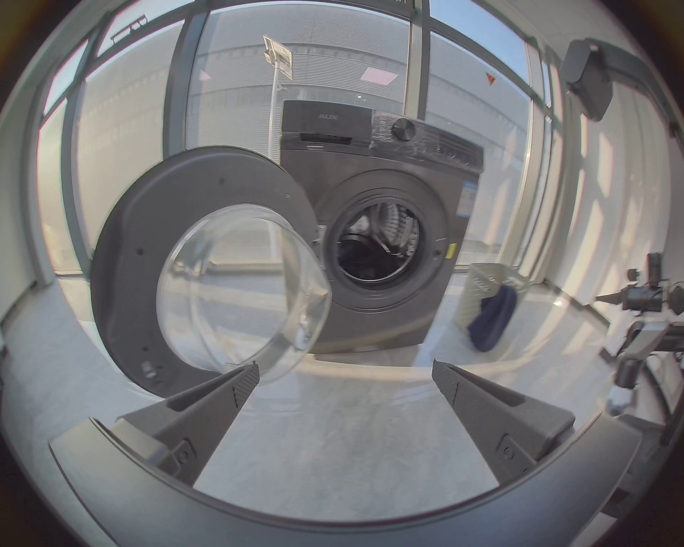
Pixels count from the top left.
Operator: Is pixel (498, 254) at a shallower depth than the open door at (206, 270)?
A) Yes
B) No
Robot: B)
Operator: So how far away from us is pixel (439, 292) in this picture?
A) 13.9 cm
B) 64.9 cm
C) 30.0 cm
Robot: B)
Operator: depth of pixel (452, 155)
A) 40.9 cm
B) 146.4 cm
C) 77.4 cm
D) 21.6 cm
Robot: A)
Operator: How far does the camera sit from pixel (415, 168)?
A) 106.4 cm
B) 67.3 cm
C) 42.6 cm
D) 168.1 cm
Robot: C)
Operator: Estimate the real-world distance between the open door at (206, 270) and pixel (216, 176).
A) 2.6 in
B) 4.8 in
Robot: B)
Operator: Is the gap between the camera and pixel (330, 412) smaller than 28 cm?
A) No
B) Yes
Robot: A)
